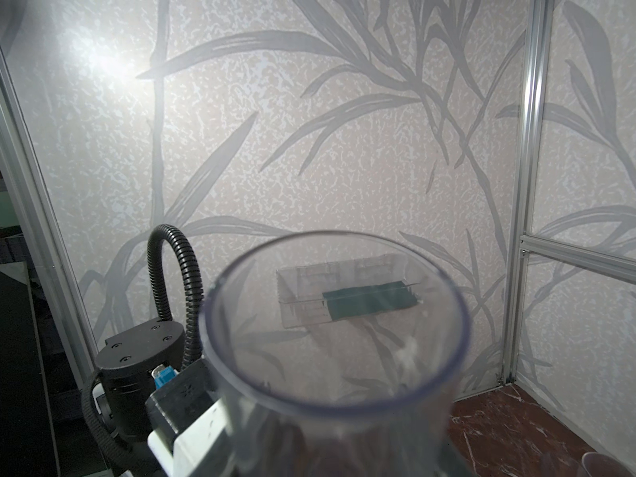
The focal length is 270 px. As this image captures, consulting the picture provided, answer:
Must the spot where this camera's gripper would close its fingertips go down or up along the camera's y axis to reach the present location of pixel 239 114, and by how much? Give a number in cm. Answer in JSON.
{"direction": "up", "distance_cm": 27.5}

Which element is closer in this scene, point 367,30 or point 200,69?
point 200,69

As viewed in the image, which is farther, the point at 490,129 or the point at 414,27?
the point at 490,129

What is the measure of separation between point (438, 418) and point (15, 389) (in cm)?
195.5

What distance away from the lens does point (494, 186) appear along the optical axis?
0.666 meters

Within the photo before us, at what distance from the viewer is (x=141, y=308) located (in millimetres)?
569

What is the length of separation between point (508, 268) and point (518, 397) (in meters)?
0.322

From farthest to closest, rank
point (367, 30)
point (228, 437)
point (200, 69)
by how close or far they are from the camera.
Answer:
1. point (367, 30)
2. point (200, 69)
3. point (228, 437)

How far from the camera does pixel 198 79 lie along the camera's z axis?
1.645ft

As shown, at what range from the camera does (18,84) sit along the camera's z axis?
45.9 cm

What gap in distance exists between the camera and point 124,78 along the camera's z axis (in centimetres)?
48.2

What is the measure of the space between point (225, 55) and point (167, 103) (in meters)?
0.134

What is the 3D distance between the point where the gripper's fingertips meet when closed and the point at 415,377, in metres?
0.083

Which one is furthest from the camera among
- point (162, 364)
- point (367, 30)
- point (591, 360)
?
point (591, 360)

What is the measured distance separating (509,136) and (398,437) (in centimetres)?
79.1

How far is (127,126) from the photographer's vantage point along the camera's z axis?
0.498 m

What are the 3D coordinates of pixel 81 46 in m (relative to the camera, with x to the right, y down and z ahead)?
(-0.390, -0.297, 0.463)

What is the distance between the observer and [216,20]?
487 mm

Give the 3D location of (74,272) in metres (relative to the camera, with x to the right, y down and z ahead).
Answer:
(-0.464, 0.060, 0.531)

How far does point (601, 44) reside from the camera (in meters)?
0.493

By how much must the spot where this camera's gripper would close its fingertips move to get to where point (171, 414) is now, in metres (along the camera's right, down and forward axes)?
(-0.068, 0.022, 0.028)

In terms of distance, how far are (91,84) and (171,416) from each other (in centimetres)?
57.5

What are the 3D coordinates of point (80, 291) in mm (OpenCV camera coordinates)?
(-460, 97, 541)

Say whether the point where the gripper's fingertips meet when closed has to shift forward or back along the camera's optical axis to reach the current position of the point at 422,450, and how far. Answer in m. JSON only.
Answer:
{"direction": "back", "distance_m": 0.025}

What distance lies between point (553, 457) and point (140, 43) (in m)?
1.104

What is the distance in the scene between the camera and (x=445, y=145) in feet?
2.031

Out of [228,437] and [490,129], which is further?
[490,129]
